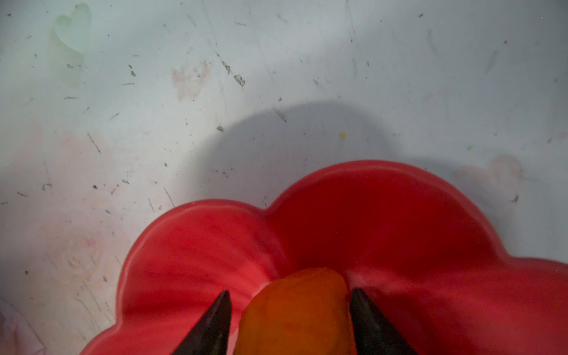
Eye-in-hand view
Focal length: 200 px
> Nearer to camera: pixel column 363, row 208, or pixel column 520, row 132?
The closer one is pixel column 363, row 208.
> From where this photo was taken, how far away is the red flower-shaped plate at column 384, row 215, in inches? No need to be exact.
About 3 inches.
> Depth of pixel column 195, row 92 from the viewer, in inches? No need to be exact.
5 inches or so.
> Let me check the distance from the red flower-shaped plate at column 384, row 215 to pixel column 318, row 265. Measure in inches. No need to be exact.
~2 inches
> Work out which of pixel column 74, row 186 and pixel column 194, row 232 is closer to the camera.
It's pixel column 194, row 232.
> Could you tell me how far apart pixel column 74, row 186 and pixel column 363, row 208 really are, in inches? No need to be exact.
It comes to 8 inches.
> How far is pixel column 318, row 265 from where the picture was taken, in inches? No need to be exact.
Its depth is about 5 inches.
> Work out how far pixel column 358, row 248 is from the camera's viewpoint. Measure in inches. No need to be exact.
Estimated at 4 inches.
